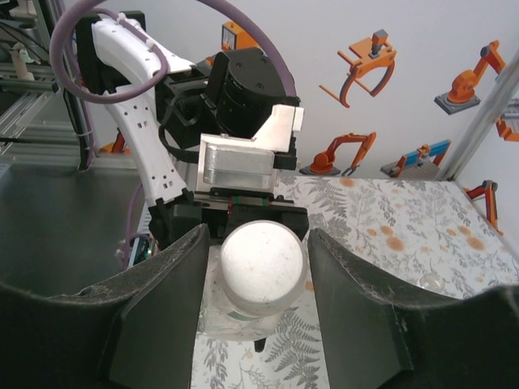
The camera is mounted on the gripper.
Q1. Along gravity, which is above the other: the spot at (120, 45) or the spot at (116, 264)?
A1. the spot at (120, 45)

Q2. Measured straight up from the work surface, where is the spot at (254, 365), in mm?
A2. roughly 0 millimetres

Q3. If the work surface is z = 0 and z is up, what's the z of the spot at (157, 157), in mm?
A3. roughly 211 millimetres

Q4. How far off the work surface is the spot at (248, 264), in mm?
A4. roughly 419 millimetres

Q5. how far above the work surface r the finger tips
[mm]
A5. roughly 418 millimetres

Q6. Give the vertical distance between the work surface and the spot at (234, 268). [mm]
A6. roughly 418 millimetres

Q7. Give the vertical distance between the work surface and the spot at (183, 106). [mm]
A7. roughly 376 millimetres

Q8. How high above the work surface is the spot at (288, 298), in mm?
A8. roughly 411 millimetres

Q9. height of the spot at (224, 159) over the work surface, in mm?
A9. roughly 419 millimetres

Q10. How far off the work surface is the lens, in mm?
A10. roughly 533 millimetres

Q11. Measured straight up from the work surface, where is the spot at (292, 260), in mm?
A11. roughly 419 millimetres

